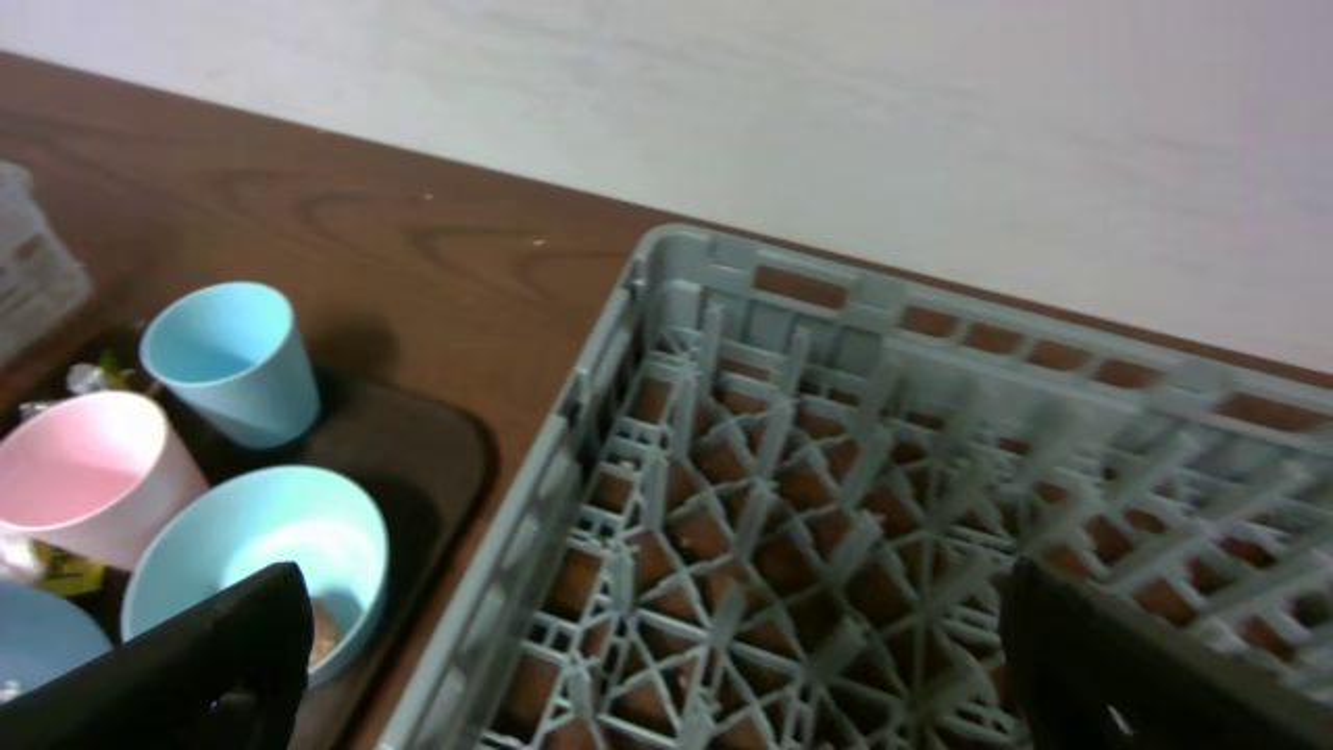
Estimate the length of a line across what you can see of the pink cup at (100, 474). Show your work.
Actual span: about 8.1 cm
Opposite edges: (75, 554), (126, 393)
Span in the image = sqrt((126 - 75)^2 + (554 - 393)^2) = 169 px
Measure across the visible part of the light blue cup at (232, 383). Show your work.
Actual span: about 9.6 cm
Opposite edges: (203, 291), (252, 446)
Span in the image = sqrt((252 - 203)^2 + (446 - 291)^2) = 163 px
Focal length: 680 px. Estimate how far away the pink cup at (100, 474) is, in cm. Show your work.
Depth = focal length * actual span / span in the image = 680 * 8.1 / 169 = 32.6 cm
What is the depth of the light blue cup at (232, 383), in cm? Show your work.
Depth = focal length * actual span / span in the image = 680 * 9.6 / 163 = 40.0 cm
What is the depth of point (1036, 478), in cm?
42.0
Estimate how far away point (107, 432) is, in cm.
35.1
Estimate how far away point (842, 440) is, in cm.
43.6
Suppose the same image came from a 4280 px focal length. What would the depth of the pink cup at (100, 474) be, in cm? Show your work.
Depth = focal length * actual span / span in the image = 4280 * 8.1 / 169 = 205.1 cm
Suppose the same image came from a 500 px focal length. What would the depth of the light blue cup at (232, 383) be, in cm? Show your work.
Depth = focal length * actual span / span in the image = 500 * 9.6 / 163 = 29.4 cm
